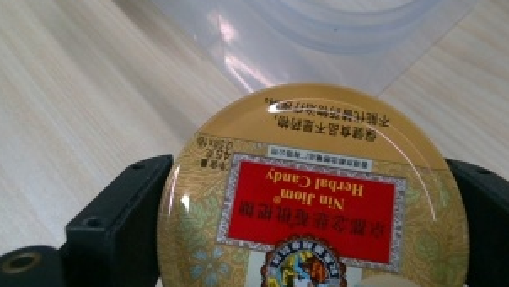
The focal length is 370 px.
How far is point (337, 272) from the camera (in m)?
0.072
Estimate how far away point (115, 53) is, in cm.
22.3
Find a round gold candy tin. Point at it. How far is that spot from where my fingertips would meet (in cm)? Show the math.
Where the fingertips would meet: at (296, 171), depth ≈ 11.2 cm
Round gold candy tin: at (314, 243), depth ≈ 7.4 cm
Ahead = object depth - fingertip depth = 7.4 - 11.2 = -3.8 cm
Right of the fingertips ≈ 0.1 cm
Down from the fingertips ≈ 1.2 cm
Distance = sqrt(ahead^2 + right^2 + down^2) = sqrt((-3.8)^2 + 0.1^2 + 1.2^2) = 4.0 cm
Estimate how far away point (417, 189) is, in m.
0.076
